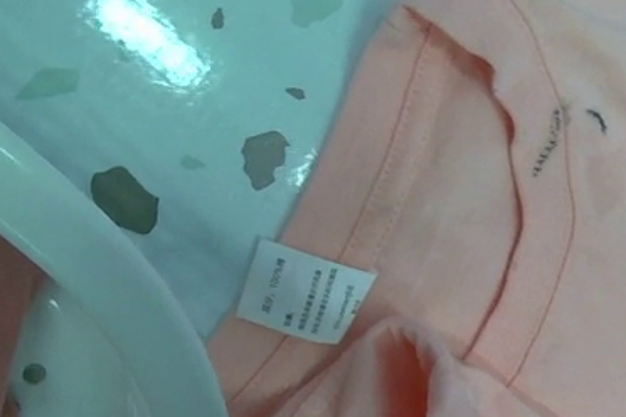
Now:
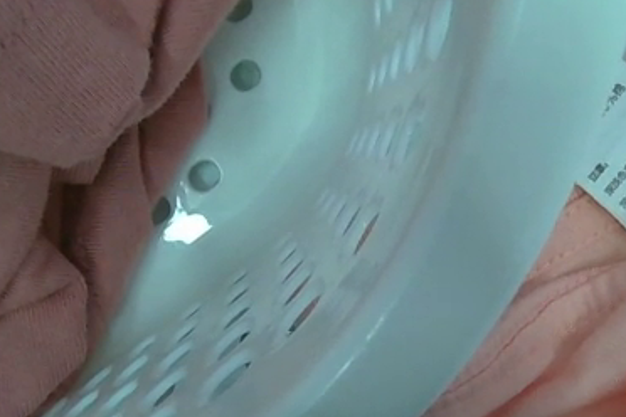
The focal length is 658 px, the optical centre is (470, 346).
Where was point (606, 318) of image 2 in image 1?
[340, 404]
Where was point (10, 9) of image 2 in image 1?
out of view
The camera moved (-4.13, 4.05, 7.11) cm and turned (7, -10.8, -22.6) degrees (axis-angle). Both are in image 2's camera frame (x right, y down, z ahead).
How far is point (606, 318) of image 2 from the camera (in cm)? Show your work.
In image 1: (340, 404)
Lens distortion: small
With the camera's turn undone = (340, 404) rotated by (-7, 10.8, 22.6) degrees = (434, 452)
Disparity in x = 434 - 606 = -172 px
Pixels from centre = 434 - 470 = -36 px
Depth = (focal length × move right - pixels from centre × move ahead) / disparity = (658 × (-4.13) - (-36) × 7.11) / (-172) = (-2717.54 - (-255.96)) / (-172) = -2461.58 / (-172) = 14.3 cm
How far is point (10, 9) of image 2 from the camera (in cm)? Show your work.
In image 1: out of view, so can't triangulate
Depth ≈ 8.0 cm
